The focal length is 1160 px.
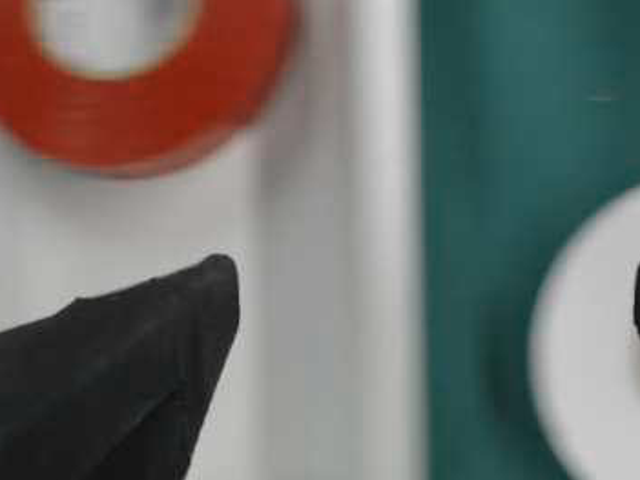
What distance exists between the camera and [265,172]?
0.861 ft

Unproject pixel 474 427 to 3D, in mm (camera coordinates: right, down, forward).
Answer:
(33, 40, 247)

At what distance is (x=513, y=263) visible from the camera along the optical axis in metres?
0.250

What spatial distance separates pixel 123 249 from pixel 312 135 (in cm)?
5.0

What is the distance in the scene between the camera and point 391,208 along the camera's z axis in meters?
0.212

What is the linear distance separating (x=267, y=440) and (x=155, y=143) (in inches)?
2.70

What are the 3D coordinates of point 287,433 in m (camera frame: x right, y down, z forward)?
(-0.007, 0.042, 0.254)

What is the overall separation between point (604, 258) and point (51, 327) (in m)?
0.131

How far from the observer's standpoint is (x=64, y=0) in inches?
10.62

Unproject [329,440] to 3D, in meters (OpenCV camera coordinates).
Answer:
(0.002, 0.043, 0.252)

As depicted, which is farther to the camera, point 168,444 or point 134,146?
point 134,146

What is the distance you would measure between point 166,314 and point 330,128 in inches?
5.10

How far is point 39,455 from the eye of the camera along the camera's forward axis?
10.4 cm

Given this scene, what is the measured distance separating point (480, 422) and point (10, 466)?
6.34 inches

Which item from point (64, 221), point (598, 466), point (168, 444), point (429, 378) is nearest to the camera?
point (168, 444)

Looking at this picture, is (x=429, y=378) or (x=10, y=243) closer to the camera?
(x=429, y=378)

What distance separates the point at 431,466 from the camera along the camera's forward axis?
0.247 metres

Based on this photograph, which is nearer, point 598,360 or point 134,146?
point 598,360

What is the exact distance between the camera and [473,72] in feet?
0.844

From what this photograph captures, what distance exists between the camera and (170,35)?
25.3cm

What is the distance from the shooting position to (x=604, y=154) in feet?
0.817

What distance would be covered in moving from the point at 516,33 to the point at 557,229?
4.5cm

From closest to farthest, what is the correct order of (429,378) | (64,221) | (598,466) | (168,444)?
(168,444) < (598,466) < (429,378) < (64,221)
